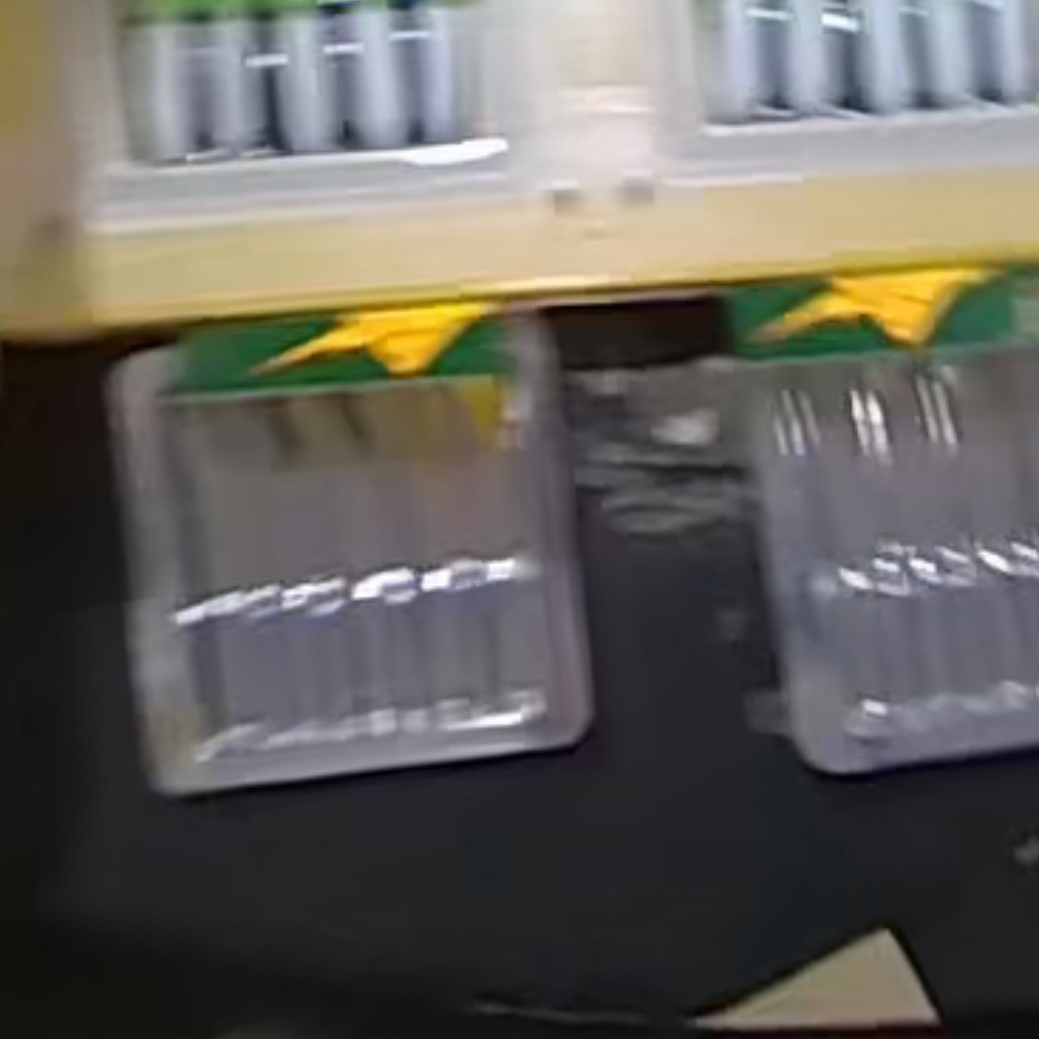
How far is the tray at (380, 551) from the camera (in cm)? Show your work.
Endpoints: (313, 321), (368, 775)
Actual span: about 10.9 cm
Apparent span = sqrt((368 - 313)^2 + (775 - 321)^2) = 457 px
Focal length: about 1970 px
Depth = focal length * actual span / apparent span = 1970 * 10.9 / 457 = 47.0 cm
